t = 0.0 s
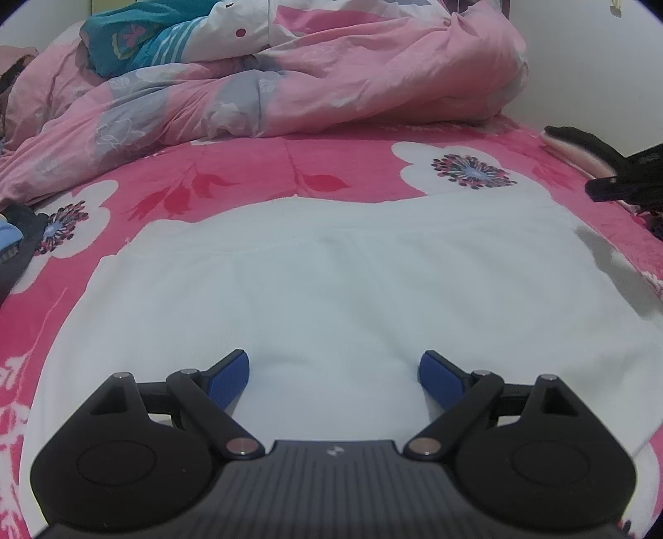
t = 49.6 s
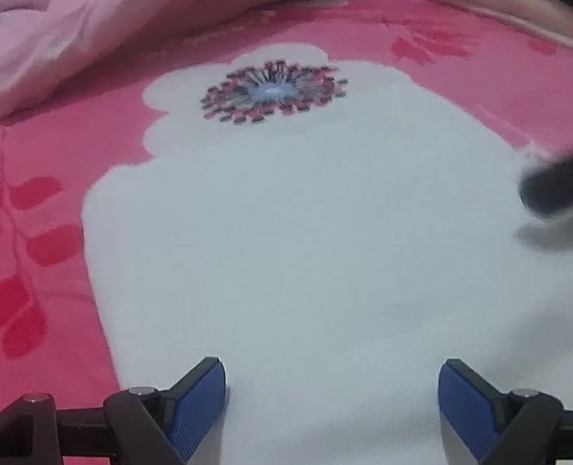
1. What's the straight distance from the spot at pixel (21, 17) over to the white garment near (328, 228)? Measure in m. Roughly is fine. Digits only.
0.52
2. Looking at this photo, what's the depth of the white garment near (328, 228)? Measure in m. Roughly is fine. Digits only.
0.23
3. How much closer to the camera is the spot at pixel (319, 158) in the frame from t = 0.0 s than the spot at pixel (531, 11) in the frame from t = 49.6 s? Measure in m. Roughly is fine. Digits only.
0.12
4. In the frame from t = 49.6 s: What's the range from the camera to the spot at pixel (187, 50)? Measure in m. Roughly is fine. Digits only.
0.56
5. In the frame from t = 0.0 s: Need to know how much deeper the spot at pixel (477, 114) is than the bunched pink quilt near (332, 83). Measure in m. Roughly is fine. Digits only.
0.13
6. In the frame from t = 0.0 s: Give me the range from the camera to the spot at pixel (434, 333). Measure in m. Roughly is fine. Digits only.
0.18
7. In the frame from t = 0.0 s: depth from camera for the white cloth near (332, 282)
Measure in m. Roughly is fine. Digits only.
0.20
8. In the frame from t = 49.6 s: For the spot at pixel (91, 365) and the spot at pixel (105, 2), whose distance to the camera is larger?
spot at pixel (105, 2)
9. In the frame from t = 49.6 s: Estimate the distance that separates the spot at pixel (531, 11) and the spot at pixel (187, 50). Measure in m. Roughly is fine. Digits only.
0.45
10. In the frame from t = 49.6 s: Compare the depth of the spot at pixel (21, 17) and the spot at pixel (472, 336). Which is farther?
spot at pixel (21, 17)
